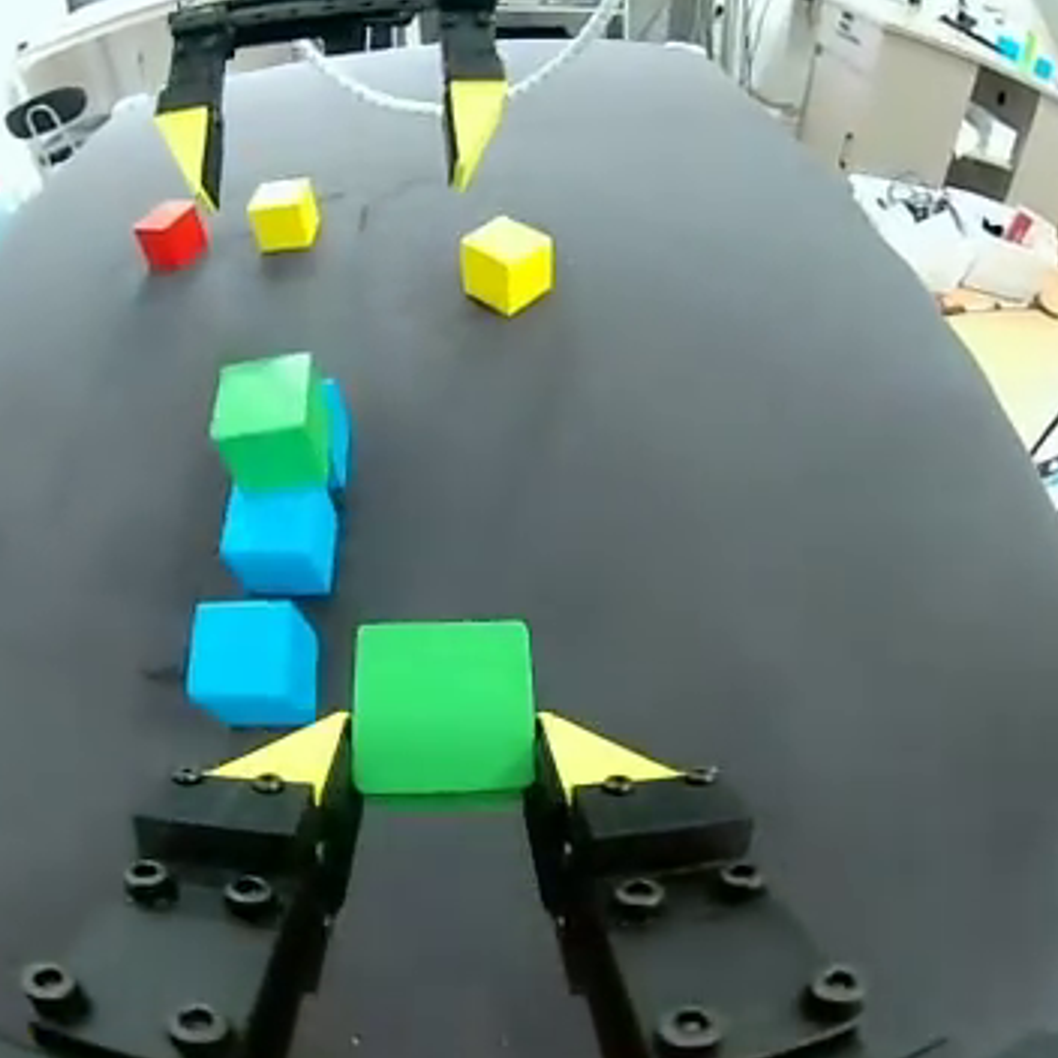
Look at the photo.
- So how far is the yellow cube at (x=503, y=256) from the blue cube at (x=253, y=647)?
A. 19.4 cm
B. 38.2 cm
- A
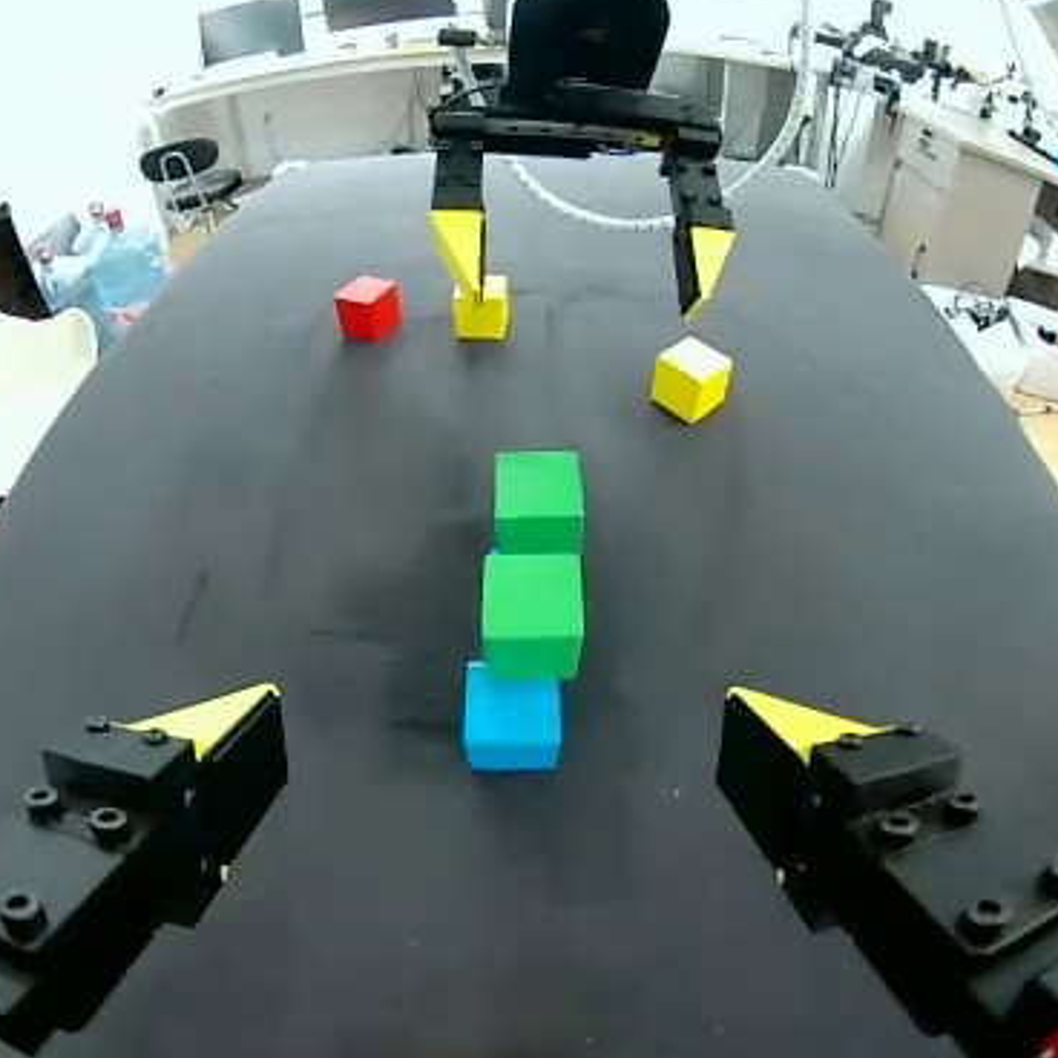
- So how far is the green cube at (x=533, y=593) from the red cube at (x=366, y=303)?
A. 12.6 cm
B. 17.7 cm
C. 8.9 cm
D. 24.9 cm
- D
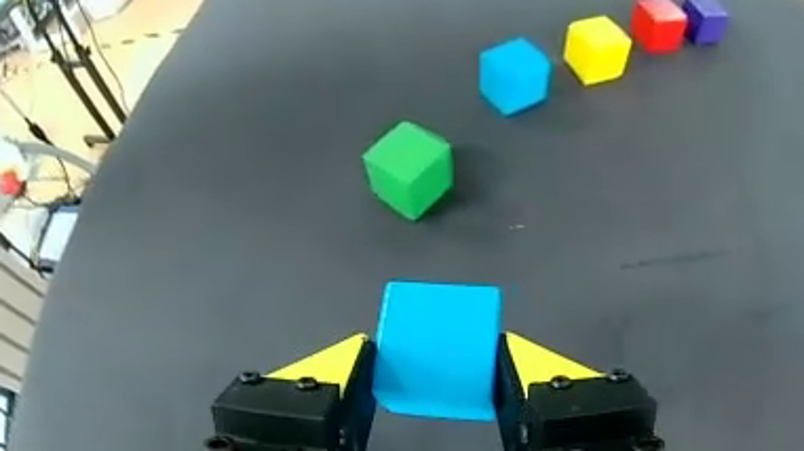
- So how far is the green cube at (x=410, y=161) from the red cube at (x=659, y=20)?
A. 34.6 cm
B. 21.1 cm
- B
